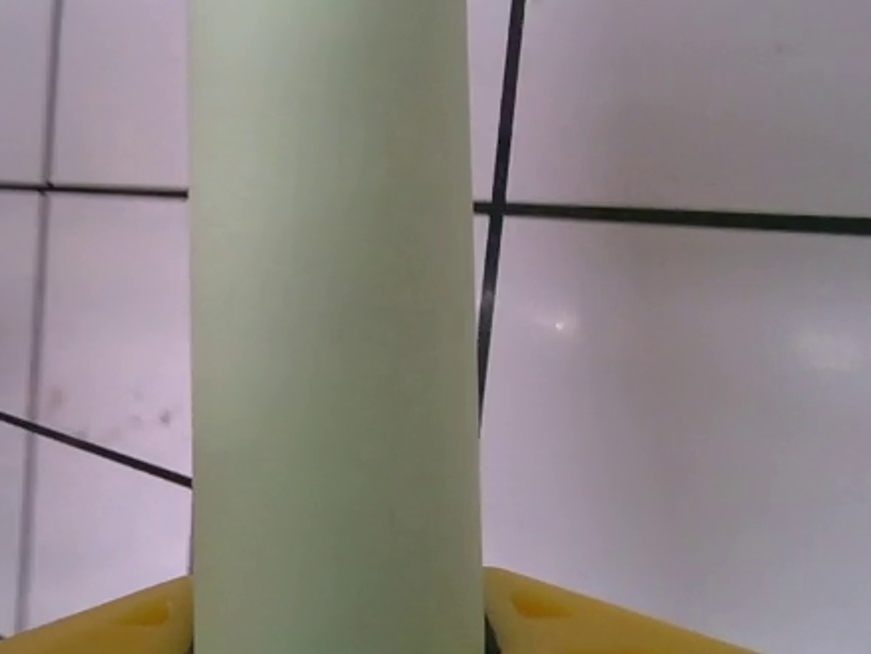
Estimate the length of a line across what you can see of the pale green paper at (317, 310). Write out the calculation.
Actual size ≈ 2.3 cm
Edges: (194, 312), (471, 309)
Size in the image = sqrt((471 - 194)^2 + (312 - 309)^2) = 277 px
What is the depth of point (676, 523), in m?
0.18
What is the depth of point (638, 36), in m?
0.18
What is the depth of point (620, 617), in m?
0.07
